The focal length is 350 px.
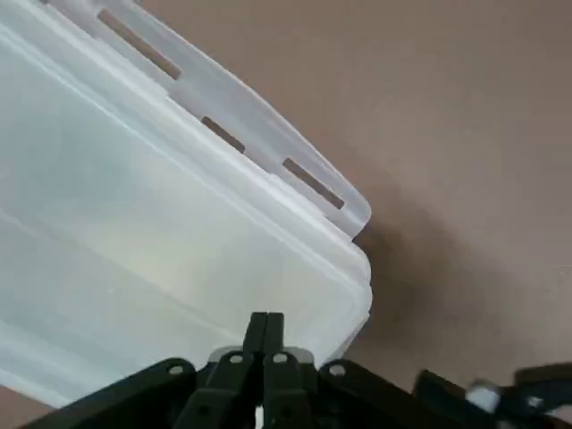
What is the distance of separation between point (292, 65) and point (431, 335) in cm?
28.3

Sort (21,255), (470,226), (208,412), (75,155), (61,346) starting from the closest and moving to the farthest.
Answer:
(208,412)
(75,155)
(21,255)
(61,346)
(470,226)

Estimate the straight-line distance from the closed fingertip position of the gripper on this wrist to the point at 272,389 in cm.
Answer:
6.7

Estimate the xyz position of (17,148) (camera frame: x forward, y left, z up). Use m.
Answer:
(0.207, 0.163, 0.043)

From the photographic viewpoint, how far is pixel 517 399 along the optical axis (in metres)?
0.20

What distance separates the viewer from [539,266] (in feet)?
1.11

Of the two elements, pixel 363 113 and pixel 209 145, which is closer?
pixel 209 145

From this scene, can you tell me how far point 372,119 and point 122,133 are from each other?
0.597 ft

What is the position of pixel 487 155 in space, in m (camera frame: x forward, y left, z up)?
(0.297, -0.172, 0.055)

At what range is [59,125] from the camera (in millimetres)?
198

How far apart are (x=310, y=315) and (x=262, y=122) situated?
13.4 centimetres

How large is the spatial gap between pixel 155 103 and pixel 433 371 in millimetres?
361

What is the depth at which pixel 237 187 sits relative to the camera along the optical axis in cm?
18.6

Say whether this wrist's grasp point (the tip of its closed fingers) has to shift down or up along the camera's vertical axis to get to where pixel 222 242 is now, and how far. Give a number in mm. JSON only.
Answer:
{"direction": "up", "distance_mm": 34}

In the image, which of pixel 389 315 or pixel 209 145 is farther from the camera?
pixel 389 315

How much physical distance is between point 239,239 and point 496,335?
29.5 centimetres

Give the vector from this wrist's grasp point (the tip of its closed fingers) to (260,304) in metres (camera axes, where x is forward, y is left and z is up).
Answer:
(0.099, 0.012, -0.012)

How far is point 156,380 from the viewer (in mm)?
98

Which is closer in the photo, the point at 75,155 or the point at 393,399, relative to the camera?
the point at 393,399

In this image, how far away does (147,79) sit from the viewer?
0.498ft

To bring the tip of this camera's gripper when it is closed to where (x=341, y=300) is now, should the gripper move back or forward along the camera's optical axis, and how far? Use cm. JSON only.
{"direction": "forward", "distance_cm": 6.4}

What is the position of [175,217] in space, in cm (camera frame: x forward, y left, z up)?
(23.9, 7.7, 0.1)

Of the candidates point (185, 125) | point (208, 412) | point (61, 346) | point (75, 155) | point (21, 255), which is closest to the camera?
point (208, 412)

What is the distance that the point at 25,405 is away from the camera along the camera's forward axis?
12.01 inches

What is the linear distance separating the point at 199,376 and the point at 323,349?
5.07 inches

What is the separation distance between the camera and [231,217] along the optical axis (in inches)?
9.01

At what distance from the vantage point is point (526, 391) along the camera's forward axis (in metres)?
0.20
